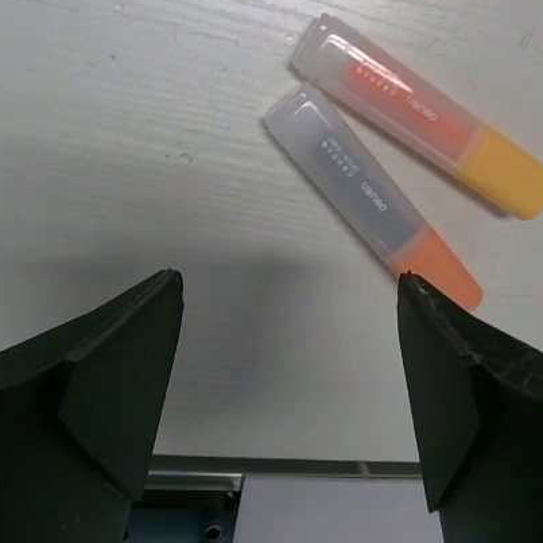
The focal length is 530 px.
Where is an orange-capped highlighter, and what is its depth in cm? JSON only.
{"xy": [306, 124], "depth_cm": 19.4}
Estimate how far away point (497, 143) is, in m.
0.206
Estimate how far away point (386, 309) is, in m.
0.235
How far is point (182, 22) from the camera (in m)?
0.187
